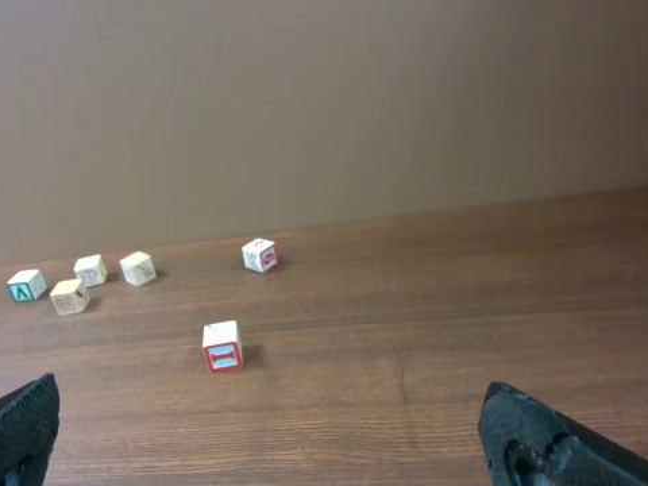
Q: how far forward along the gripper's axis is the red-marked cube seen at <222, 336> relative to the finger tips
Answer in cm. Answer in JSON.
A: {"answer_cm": 24.3}
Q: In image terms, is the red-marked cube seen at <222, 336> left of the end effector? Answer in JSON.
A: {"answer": true}
